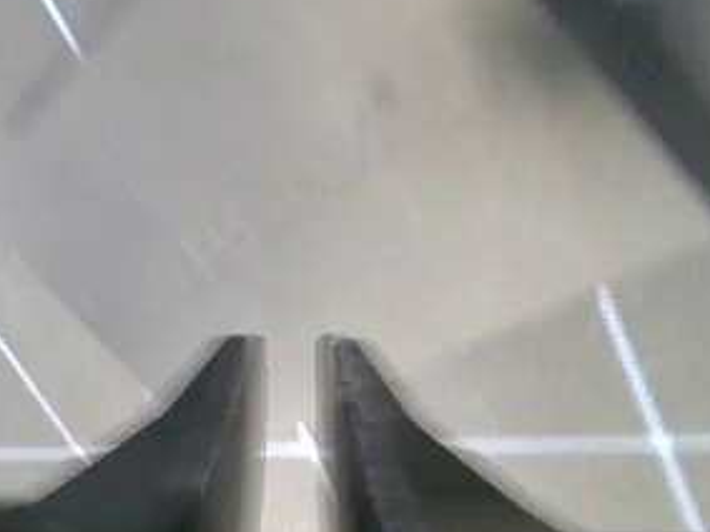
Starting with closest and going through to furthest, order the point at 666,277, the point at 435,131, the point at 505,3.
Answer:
1. the point at 505,3
2. the point at 435,131
3. the point at 666,277

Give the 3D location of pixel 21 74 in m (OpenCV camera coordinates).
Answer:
(-0.087, -0.050, 0.250)

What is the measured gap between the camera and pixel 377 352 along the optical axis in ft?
0.72

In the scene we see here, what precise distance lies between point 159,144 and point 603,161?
0.09 metres

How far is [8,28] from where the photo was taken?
243mm

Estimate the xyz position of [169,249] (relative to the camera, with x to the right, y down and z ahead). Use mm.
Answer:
(-43, -4, 228)

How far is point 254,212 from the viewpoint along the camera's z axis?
209 mm

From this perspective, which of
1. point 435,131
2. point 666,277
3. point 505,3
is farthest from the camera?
point 666,277

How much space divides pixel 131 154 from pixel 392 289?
6.5cm

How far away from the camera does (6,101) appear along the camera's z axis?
26.0 cm

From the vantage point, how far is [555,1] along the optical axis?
16.0 centimetres

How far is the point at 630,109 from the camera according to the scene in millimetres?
161

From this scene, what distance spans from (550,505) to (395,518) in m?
0.19

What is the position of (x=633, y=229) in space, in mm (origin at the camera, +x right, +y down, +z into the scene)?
(48, -6, 173)

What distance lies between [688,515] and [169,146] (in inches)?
5.99

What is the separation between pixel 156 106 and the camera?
0.665ft

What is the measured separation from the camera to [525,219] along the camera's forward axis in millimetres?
181

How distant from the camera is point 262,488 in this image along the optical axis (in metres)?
0.32

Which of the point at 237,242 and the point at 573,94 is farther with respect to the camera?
the point at 237,242

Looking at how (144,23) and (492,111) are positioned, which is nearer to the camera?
(492,111)

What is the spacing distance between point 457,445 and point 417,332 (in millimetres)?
65

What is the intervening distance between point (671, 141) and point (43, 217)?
15.2 centimetres
